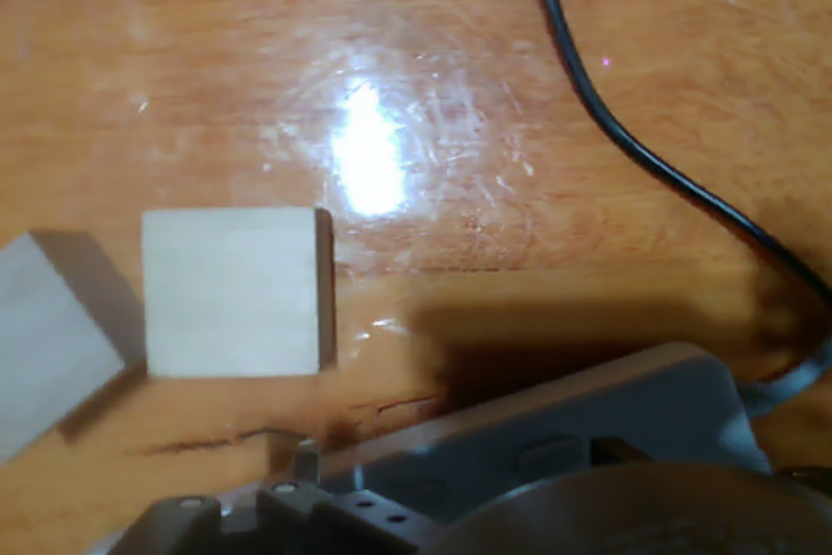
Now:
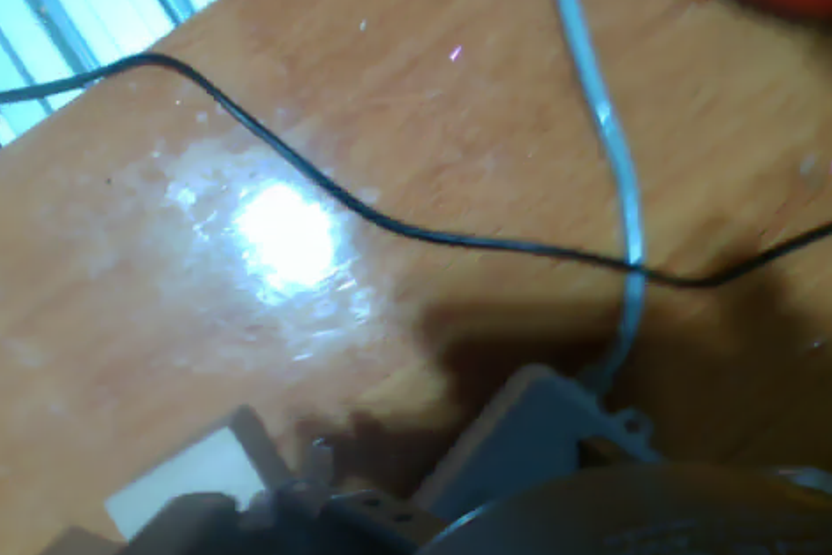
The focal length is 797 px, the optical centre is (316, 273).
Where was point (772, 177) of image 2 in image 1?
out of view
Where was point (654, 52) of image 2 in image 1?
out of view
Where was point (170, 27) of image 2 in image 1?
out of view
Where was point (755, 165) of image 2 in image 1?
out of view
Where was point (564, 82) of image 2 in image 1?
out of view
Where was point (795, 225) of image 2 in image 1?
out of view
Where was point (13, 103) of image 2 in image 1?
out of view
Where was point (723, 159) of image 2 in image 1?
out of view
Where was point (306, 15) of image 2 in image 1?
out of view
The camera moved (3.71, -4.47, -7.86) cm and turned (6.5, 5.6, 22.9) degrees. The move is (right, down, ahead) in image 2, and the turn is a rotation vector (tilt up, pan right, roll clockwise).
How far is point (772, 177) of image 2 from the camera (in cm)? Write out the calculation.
Same point in image 1: out of view, so can't triangulate
Depth ≈ 35.5 cm
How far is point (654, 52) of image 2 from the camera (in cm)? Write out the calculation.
Same point in image 1: out of view, so can't triangulate
Depth ≈ 35.8 cm
